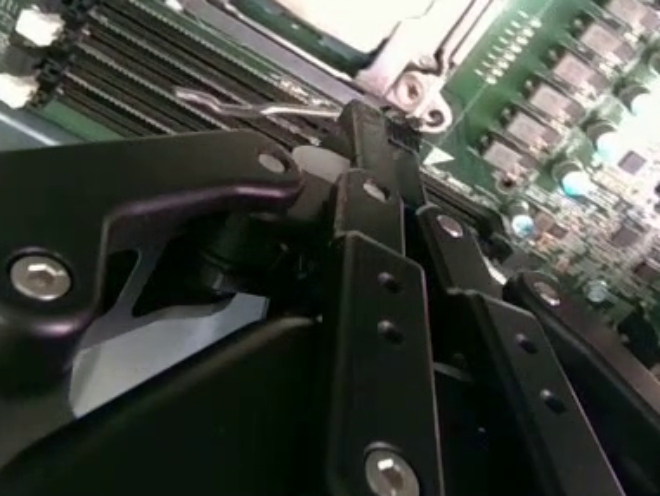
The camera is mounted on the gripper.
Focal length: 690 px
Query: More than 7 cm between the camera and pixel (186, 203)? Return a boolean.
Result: True
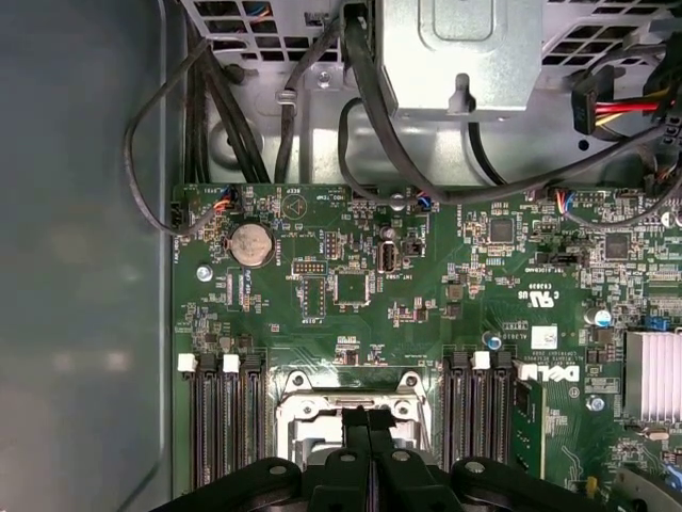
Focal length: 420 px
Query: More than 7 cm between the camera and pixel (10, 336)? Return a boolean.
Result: True
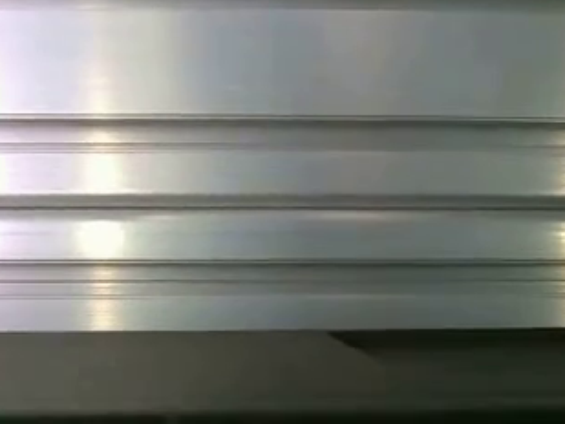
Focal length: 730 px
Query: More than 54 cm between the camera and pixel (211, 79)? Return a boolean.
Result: False
